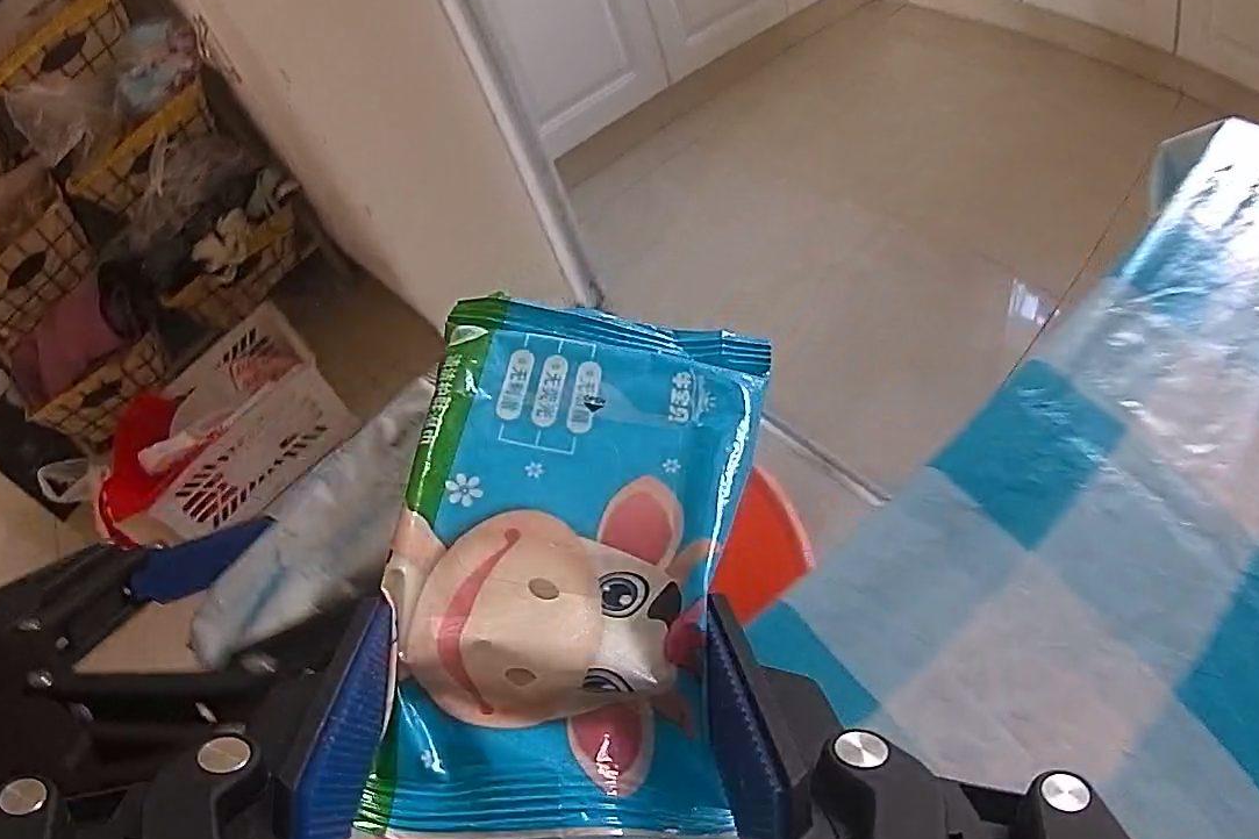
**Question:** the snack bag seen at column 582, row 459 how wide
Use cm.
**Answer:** Best guess: 5.4 centimetres.

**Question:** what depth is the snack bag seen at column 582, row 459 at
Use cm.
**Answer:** The depth is 12.6 centimetres.

